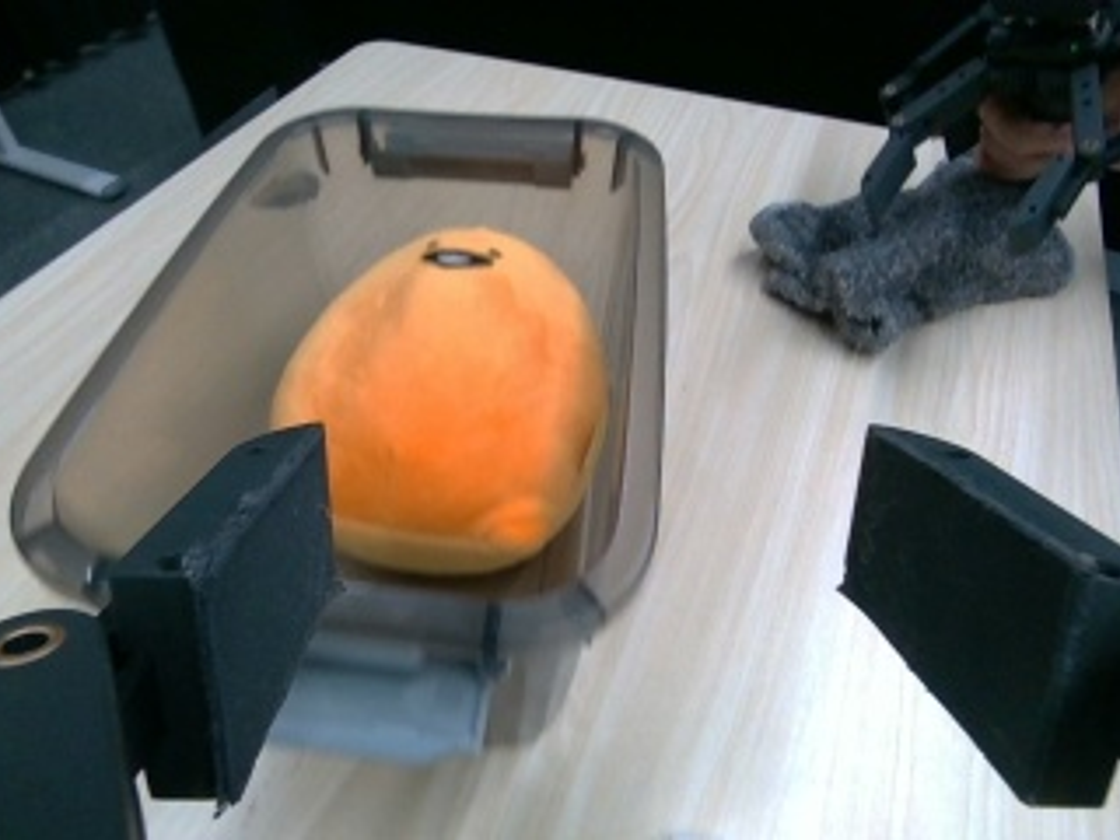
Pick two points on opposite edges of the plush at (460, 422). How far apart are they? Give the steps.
Actual size ~ 12.7 cm
Opposite edges: (376, 263), (530, 554)
Apparent size = sqrt((530 - 376)**2 + (554 - 263)**2) = 329 px
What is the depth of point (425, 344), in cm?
25.6
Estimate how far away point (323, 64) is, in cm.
174.2
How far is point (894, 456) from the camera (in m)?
0.091
